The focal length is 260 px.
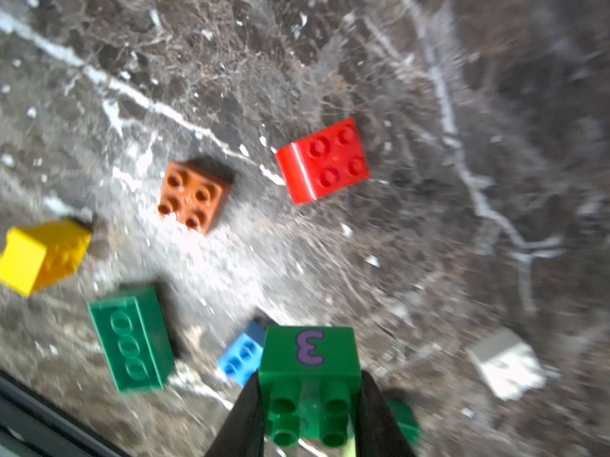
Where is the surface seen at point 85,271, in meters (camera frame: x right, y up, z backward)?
(-0.152, -0.028, -0.179)

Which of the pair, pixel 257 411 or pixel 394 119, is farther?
pixel 394 119

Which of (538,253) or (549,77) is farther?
(538,253)

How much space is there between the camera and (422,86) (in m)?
0.152

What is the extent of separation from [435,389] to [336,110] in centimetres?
20.9

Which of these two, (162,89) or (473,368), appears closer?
(162,89)

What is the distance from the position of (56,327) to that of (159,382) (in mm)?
92

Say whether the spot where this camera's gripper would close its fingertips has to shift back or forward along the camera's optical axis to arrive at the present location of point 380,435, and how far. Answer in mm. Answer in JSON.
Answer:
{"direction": "back", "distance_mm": 31}

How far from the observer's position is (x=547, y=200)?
16.6cm

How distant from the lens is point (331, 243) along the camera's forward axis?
173 mm

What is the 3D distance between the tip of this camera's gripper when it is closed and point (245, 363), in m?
0.092

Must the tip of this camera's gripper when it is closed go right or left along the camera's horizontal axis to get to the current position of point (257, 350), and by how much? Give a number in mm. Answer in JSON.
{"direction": "left", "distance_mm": 33}

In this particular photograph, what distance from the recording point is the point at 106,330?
16.5cm

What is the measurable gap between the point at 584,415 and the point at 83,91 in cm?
42.5

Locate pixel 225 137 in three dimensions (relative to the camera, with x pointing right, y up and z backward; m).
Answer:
(-0.048, 0.052, -0.159)

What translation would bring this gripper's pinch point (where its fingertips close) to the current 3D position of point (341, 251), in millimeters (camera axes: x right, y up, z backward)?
(23, 38, -81)

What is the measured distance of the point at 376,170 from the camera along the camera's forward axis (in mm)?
163

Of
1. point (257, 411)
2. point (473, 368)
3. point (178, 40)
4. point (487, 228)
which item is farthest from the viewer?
point (473, 368)

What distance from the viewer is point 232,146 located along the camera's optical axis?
16.0 cm

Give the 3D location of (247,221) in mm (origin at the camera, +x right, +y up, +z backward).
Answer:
(-38, 4, -170)

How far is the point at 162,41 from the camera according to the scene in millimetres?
147

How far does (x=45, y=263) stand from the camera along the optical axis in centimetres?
14.9

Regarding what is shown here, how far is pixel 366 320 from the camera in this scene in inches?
7.34

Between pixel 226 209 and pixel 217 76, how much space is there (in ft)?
0.240

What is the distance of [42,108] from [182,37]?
0.094 metres

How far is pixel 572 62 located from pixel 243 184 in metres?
0.204

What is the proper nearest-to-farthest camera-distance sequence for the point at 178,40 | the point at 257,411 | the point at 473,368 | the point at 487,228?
the point at 257,411
the point at 178,40
the point at 487,228
the point at 473,368
